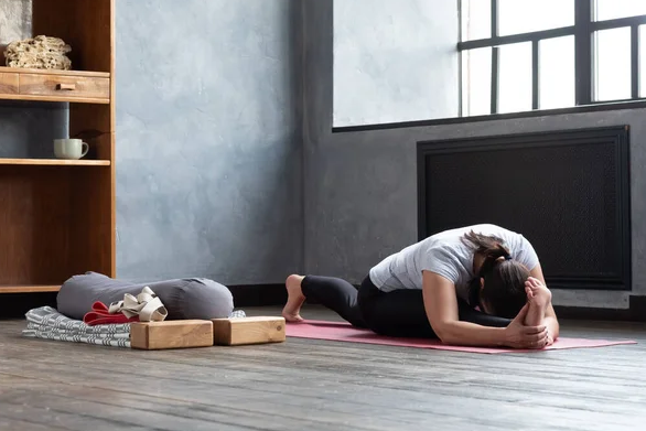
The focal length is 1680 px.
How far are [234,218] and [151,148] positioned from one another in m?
0.69

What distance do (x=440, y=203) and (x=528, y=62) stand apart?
1.07 m

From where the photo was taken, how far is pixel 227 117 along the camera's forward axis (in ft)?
30.1

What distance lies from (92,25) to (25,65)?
48 centimetres

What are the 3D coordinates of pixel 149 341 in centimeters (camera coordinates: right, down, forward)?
(-55, 40, 533)

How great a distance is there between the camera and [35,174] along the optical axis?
27.0 ft

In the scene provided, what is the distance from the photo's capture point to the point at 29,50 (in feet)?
25.5

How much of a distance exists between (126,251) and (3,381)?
457 centimetres

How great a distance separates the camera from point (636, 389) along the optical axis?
388 centimetres

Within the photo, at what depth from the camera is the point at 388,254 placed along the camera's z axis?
8993mm

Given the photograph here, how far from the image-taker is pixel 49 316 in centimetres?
640

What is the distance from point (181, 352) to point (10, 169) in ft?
10.4

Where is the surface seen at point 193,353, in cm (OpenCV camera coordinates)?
(-40, 42, 519)

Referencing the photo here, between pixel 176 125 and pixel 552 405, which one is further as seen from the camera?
pixel 176 125

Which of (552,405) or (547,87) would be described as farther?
(547,87)

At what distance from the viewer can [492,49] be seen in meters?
9.36

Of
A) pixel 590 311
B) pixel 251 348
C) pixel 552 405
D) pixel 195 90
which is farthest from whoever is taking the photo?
pixel 195 90

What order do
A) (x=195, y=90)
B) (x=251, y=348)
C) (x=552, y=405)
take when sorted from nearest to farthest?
(x=552, y=405) → (x=251, y=348) → (x=195, y=90)

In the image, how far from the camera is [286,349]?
5.35 metres

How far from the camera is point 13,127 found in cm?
818

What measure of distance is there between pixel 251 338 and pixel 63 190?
117 inches

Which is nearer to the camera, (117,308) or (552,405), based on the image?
(552,405)

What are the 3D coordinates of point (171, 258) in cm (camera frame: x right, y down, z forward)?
(-80, 23, 885)
